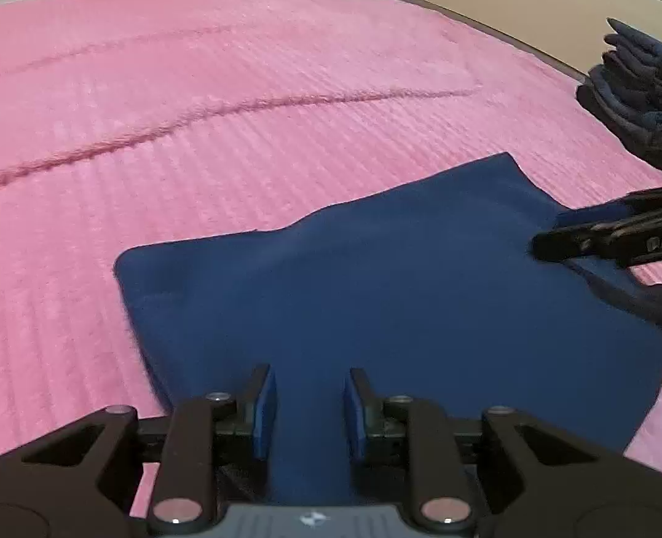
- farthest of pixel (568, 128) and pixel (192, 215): pixel (568, 128)
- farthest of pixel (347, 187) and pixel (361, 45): pixel (361, 45)
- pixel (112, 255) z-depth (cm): 24
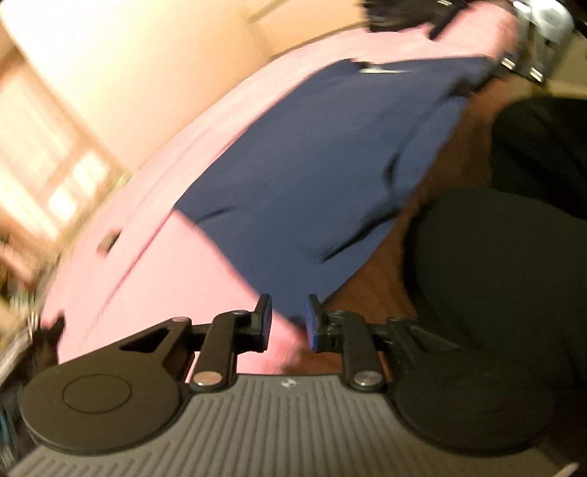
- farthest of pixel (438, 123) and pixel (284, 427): pixel (438, 123)
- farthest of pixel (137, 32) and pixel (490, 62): pixel (137, 32)
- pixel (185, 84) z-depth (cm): 131
